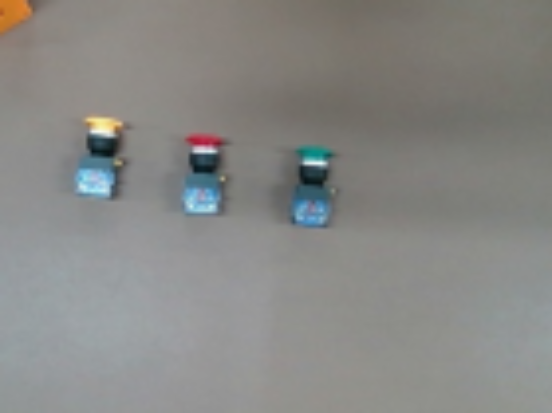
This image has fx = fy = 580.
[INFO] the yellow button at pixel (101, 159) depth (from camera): 555 millimetres
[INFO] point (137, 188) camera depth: 584 millimetres
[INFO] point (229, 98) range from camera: 608 millimetres
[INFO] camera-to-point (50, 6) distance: 591 millimetres
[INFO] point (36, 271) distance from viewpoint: 560 millimetres
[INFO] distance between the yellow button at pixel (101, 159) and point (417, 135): 331 millimetres
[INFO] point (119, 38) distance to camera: 599 millimetres
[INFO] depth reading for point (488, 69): 654 millimetres
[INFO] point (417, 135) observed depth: 633 millimetres
